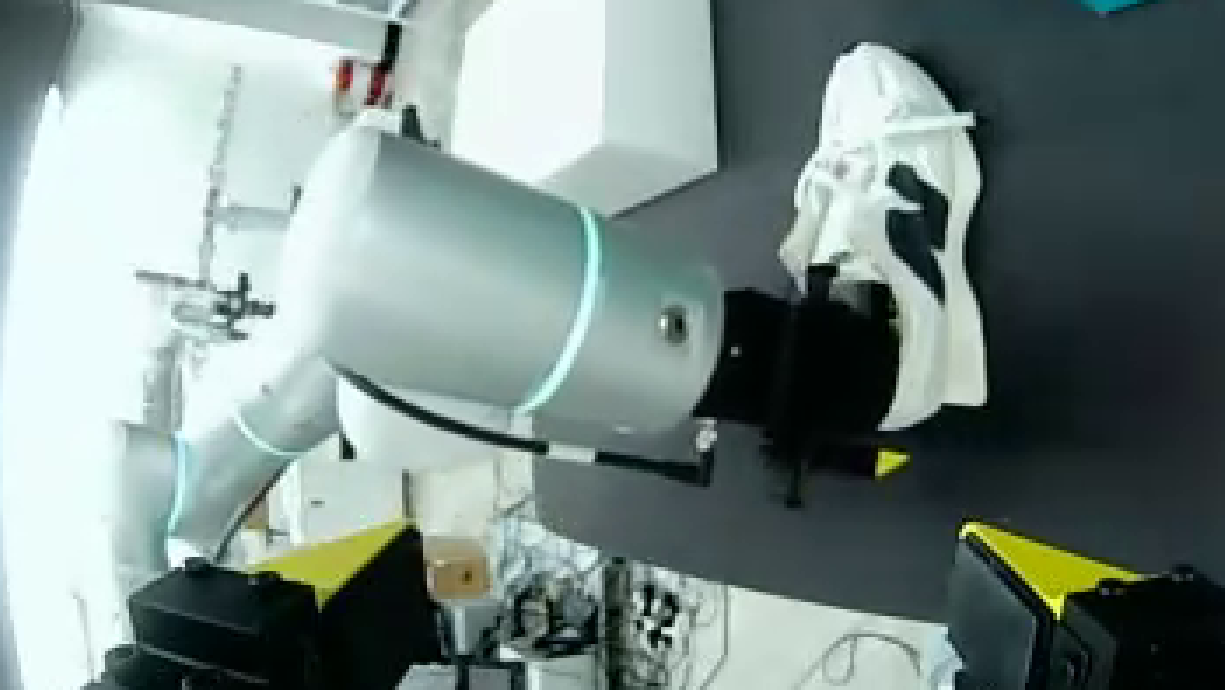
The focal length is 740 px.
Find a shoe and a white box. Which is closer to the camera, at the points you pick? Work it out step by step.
Shoe: at (887, 187), depth ≈ 48.2 cm
White box: at (586, 96), depth ≈ 67.5 cm
Depths: 48.2 < 67.5
Answer: shoe
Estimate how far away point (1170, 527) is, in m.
0.364
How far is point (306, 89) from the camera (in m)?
4.532
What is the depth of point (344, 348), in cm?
25.6
